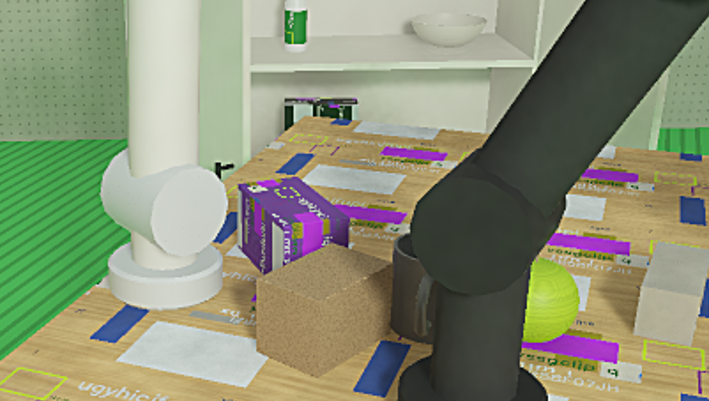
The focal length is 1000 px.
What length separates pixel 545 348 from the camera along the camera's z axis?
0.938 metres

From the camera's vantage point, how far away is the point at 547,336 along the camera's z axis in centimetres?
92.2

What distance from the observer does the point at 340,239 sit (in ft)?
3.350

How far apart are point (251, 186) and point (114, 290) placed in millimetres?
199

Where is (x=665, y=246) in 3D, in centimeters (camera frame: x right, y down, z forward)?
(30.8, 4.7, 104.8)

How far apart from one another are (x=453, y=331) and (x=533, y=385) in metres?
0.095

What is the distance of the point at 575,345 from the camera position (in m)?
0.948

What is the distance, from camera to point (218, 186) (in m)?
0.971

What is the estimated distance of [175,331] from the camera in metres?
0.934

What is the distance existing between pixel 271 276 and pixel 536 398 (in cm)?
24.7

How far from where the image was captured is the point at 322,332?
2.802ft

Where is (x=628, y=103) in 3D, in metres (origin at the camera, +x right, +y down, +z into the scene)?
(0.173, -0.061, 0.672)

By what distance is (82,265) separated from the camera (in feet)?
8.332
